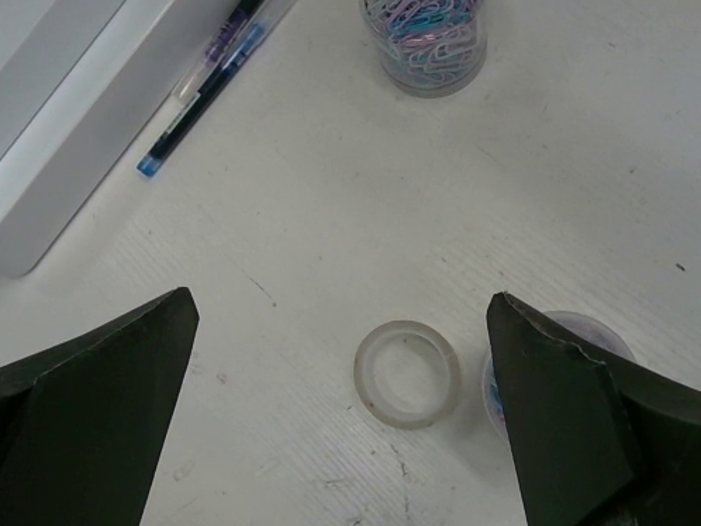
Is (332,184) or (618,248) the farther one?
(332,184)

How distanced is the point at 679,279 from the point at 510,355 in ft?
0.56

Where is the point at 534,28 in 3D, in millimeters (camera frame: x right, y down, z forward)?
(99, -126, 289)

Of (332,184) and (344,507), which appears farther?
(332,184)

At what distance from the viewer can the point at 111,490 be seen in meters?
0.11

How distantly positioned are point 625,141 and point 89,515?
27.1 centimetres

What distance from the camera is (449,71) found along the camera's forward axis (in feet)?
0.90

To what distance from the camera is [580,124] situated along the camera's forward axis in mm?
275

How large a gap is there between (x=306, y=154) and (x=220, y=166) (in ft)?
0.17

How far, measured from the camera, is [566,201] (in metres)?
0.27

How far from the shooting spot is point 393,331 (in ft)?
0.88

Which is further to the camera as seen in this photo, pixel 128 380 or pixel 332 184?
pixel 332 184

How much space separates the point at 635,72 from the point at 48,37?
13.17 inches

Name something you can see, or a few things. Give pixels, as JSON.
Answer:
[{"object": "tape ring", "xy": [407, 374]}]

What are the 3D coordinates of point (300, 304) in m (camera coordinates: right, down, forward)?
(-0.026, 0.022, 0.295)

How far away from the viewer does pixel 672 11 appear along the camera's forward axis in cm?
27.2

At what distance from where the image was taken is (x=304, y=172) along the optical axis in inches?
12.10

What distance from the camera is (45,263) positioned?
1.110 feet
